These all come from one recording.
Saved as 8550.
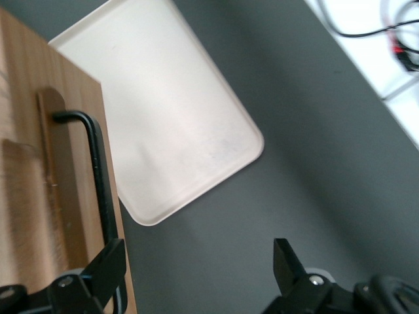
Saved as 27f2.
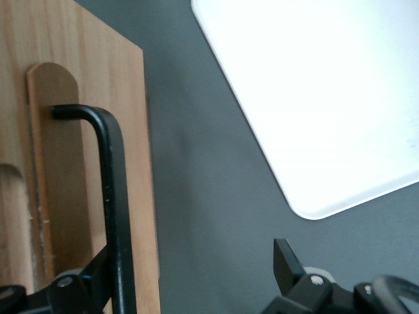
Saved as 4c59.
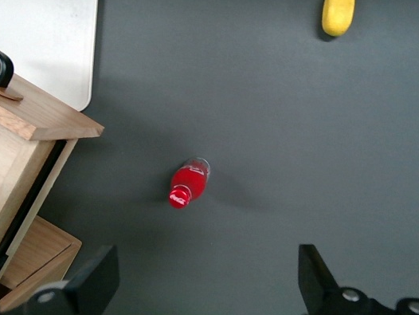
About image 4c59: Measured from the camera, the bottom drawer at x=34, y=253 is 22in away.
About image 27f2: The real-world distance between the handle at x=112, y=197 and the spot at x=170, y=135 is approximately 12in.
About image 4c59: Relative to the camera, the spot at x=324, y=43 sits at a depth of 21in.
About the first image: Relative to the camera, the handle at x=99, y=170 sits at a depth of 8in.
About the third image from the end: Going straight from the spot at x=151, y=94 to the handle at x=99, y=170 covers 11in.
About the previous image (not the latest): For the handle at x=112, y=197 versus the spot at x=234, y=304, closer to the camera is the handle at x=112, y=197.
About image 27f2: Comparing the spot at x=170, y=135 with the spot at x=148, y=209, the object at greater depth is the spot at x=170, y=135.
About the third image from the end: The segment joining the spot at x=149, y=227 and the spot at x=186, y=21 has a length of 15in.
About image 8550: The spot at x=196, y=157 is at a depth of 18in.
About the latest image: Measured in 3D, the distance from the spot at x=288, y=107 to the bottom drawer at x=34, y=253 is 21in.
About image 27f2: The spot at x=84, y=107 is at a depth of 5in.
